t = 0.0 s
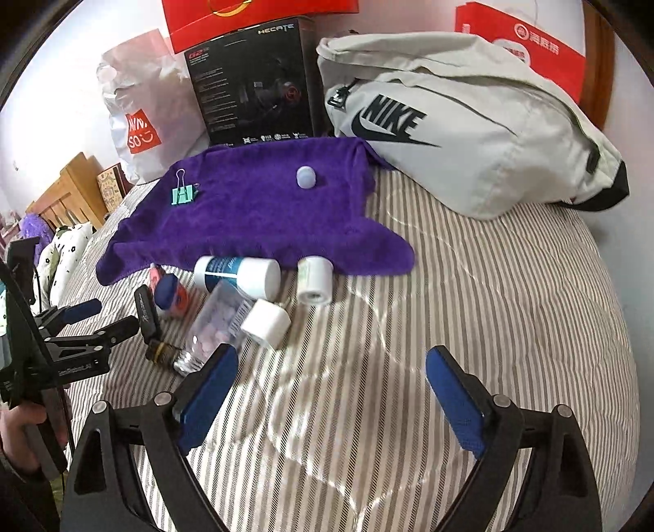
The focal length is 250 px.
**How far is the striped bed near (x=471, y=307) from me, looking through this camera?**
Roughly 0.194 meters.

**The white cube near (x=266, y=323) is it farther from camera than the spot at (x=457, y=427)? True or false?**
True.

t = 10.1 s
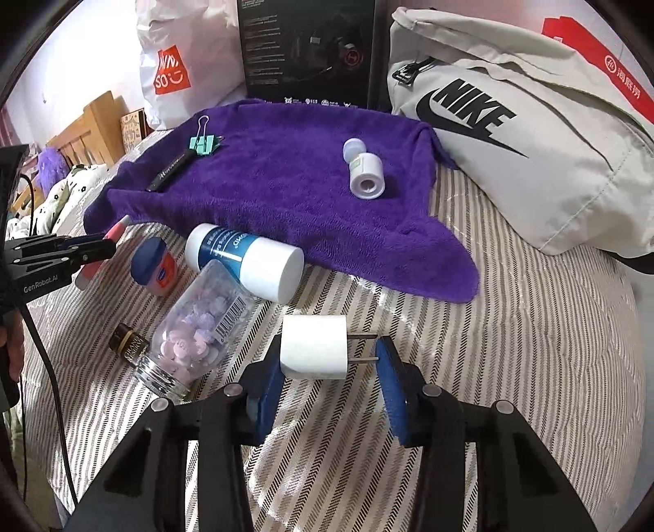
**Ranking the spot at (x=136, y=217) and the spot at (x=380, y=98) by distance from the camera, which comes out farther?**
The spot at (x=380, y=98).

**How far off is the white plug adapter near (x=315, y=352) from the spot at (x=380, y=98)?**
Roughly 0.377 meters.

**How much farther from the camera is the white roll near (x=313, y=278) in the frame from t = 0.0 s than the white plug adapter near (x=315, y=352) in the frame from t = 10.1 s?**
0.096 meters.

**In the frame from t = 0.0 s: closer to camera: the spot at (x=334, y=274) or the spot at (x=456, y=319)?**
The spot at (x=456, y=319).

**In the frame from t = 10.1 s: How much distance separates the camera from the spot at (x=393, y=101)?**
Roughly 0.278 meters.

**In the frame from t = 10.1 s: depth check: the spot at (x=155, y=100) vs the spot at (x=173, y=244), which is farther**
The spot at (x=155, y=100).

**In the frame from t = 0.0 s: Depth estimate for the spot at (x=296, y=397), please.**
Roughly 0.166 meters.

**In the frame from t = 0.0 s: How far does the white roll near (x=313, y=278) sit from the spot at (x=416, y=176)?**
Roughly 0.188 meters.

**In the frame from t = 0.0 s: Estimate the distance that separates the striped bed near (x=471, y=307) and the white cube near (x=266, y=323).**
Roughly 0.169 meters.

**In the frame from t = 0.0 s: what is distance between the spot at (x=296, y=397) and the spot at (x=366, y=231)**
Roughly 0.139 meters.

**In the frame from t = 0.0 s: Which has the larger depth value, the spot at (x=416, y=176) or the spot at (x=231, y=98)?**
The spot at (x=231, y=98).

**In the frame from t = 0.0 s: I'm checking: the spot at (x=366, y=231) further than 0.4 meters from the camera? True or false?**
False.

